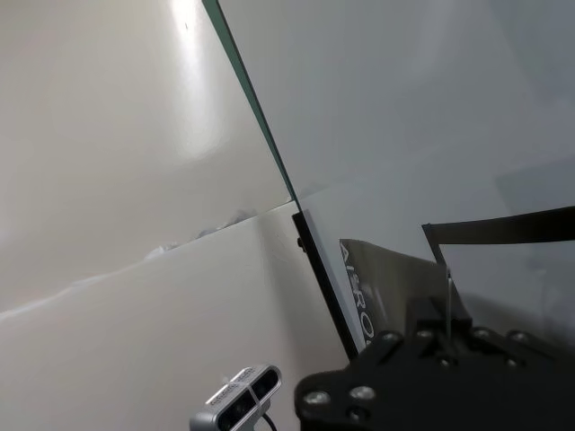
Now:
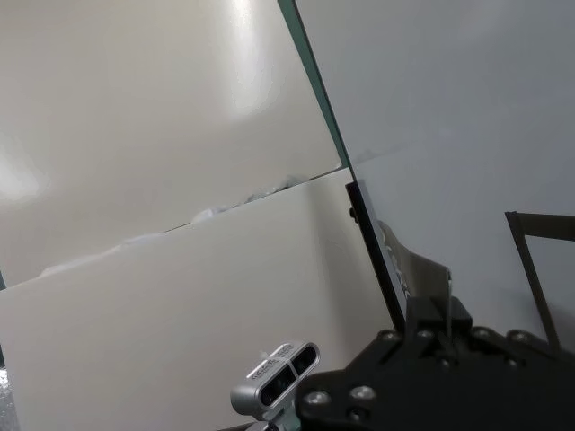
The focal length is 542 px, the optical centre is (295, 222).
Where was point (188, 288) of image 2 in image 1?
[140, 325]
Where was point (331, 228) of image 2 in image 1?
[281, 259]
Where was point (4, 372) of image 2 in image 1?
out of view
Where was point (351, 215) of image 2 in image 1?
[299, 244]
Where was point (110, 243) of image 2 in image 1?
[59, 284]
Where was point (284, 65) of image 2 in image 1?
[231, 106]
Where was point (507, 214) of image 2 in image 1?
[423, 226]
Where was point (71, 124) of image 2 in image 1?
[19, 166]
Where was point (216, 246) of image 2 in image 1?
[168, 282]
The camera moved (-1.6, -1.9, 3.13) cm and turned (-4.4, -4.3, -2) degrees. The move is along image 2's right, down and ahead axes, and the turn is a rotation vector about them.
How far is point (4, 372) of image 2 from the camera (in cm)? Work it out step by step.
Same point in image 1: out of view, so can't triangulate
Depth by eye ≈ 100.6 cm
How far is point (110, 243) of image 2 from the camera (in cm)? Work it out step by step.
Same point in image 1: (59, 284)
Lens distortion: small
Corrected for the turn = (59, 284) rotated by (4.4, 4.3, 2) degrees = (106, 234)
Disparity in y = 234 − 243 = -9 px, too small to triangulate
Depth by eye ≈ 110.4 cm
